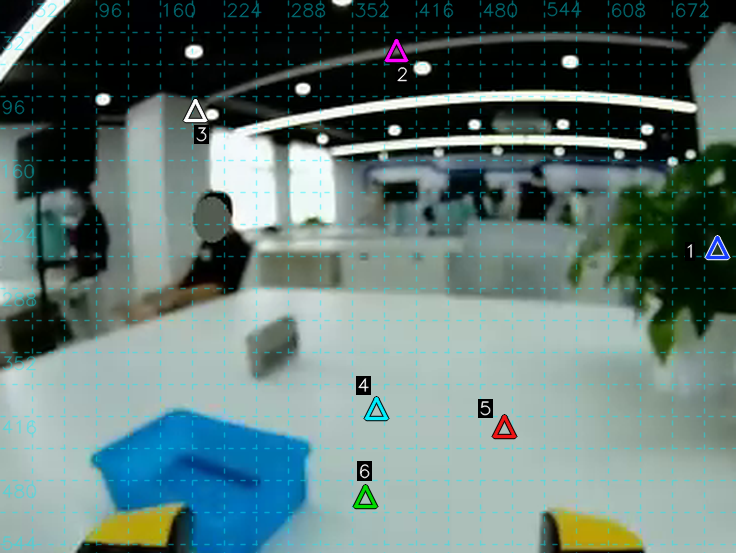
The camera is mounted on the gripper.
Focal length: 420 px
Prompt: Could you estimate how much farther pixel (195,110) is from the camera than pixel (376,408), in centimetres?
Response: Approx. 336.2 cm.

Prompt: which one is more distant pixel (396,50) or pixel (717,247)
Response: Pixel (396,50).

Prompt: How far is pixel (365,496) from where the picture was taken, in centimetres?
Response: Approx. 33.1 cm.

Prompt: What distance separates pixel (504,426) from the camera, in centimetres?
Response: Approx. 44.0 cm.

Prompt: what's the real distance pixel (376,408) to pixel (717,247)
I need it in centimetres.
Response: Approx. 45.2 cm.

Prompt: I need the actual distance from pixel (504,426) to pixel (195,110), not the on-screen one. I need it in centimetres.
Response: Approx. 436.4 cm.

